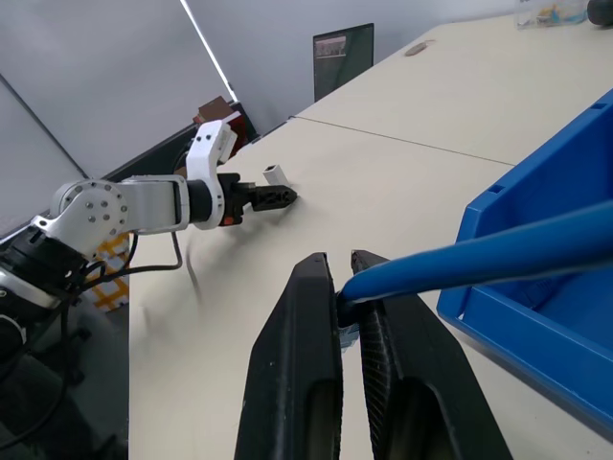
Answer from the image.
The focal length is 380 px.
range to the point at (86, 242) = 31.9 cm
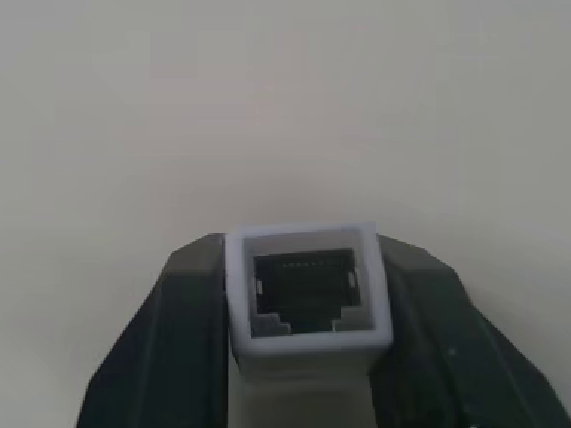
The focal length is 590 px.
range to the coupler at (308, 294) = 8.2 cm
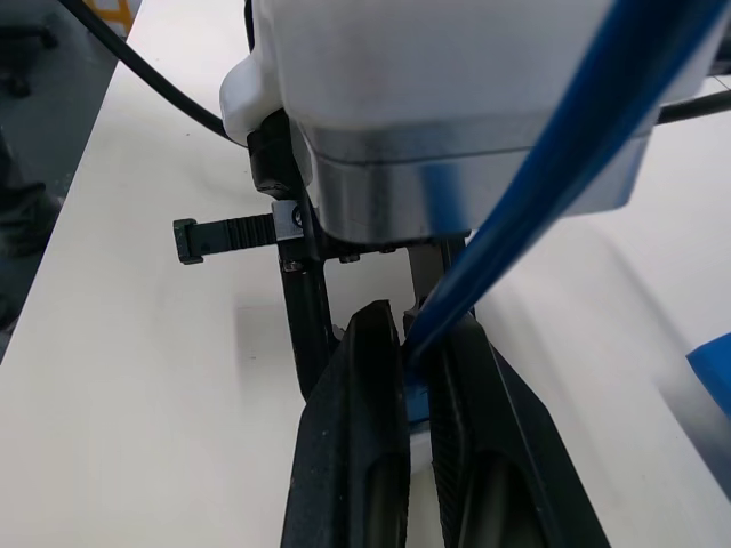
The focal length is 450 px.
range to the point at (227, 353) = 16.2 cm
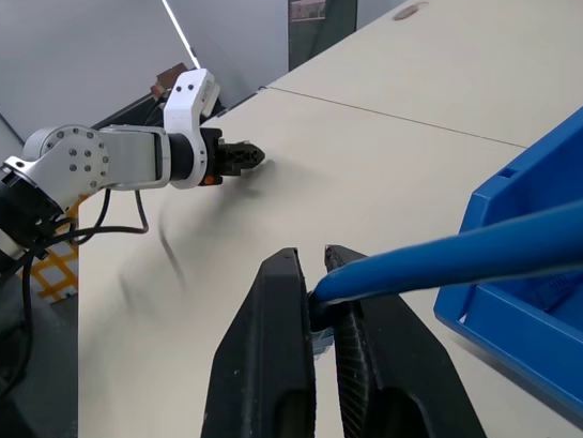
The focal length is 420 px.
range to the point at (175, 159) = 39.3 cm
